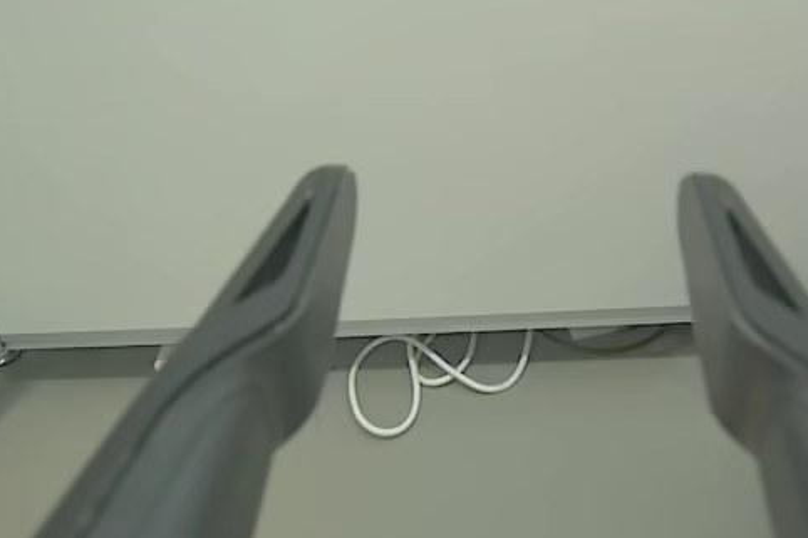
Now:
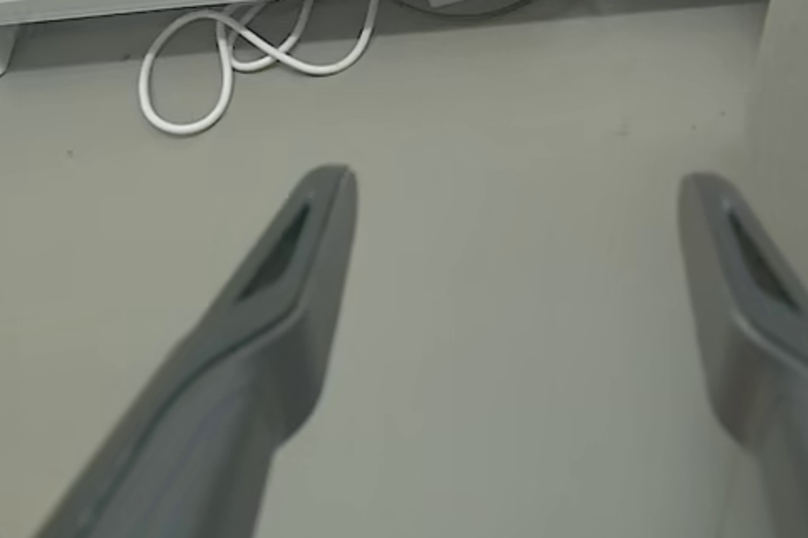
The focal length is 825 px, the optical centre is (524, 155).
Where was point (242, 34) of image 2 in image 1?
[426, 354]
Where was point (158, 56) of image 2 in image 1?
[360, 368]
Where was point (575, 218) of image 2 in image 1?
[696, 525]
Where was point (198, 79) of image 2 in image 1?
[394, 390]
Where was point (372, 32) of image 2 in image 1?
[528, 360]
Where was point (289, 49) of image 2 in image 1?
[463, 369]
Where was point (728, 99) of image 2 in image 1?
out of view
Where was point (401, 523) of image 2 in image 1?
out of view
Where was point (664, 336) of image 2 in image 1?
out of view
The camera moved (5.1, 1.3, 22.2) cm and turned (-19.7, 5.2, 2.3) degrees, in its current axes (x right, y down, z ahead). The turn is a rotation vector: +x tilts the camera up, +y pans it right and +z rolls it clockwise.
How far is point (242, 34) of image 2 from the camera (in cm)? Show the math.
In image 1: (426, 354)
Lens distortion: small
With the camera's turn undone = (426, 354) rotated by (19.7, -5.2, -2.3) degrees = (354, 72)
Parallax in x = 354 - 242 = 112 px
Pixels from centre = 354 - 524 = -170 px
Depth = (focal length * move right - pixels from centre * move ahead) / parallax = (825 * 5.1 - (-170) * 22.2) / 112 = (4207.5 - (-3774)) / 112 = 7981.5 / 112 = 71.3 cm
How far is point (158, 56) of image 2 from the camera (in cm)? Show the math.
In image 1: (360, 368)
Lens distortion: small
With the camera's turn undone = (360, 368) rotated by (19.7, -5.2, -2.3) degrees = (289, 89)
Parallax in x = 289 - 158 = 131 px
Pixels from centre = 289 - 524 = -235 px
Depth = (focal length * move right - pixels from centre * move ahead) / parallax = (825 * 5.1 - (-235) * 22.2) / 131 = (4207.5 - (-5217)) / 131 = 9424.5 / 131 = 71.9 cm
